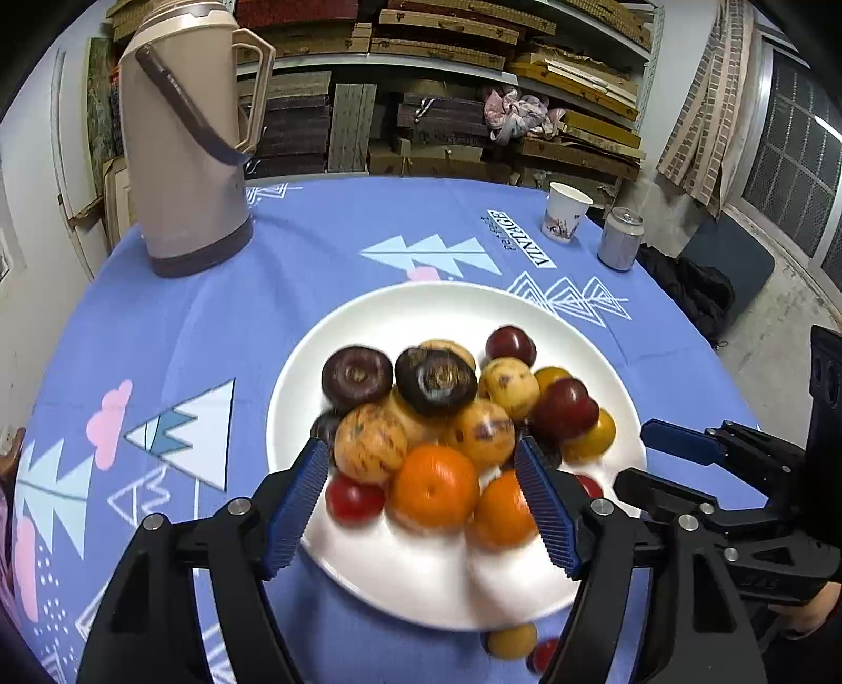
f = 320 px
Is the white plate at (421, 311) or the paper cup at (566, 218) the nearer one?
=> white plate
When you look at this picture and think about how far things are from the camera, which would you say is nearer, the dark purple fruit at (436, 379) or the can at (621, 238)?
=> dark purple fruit
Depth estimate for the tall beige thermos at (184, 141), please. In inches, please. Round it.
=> 8
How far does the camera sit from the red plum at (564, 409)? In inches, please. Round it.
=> 7
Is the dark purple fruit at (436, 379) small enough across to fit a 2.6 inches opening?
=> Yes.
